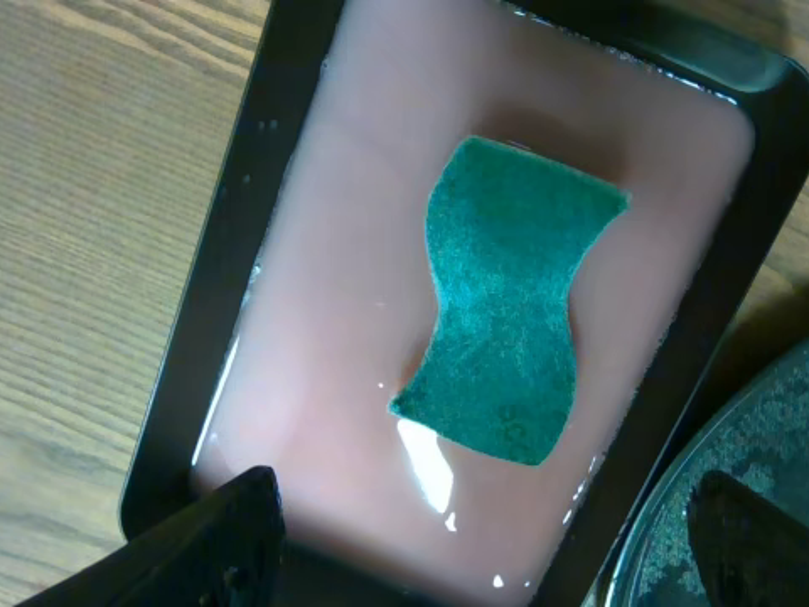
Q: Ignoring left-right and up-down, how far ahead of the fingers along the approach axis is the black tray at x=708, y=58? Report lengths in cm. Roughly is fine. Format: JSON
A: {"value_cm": 14}
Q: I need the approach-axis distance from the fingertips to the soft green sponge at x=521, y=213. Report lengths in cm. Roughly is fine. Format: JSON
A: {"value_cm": 12}
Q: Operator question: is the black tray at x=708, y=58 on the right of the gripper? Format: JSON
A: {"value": true}
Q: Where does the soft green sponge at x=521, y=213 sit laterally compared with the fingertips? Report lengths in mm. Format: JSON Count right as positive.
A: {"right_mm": 13}
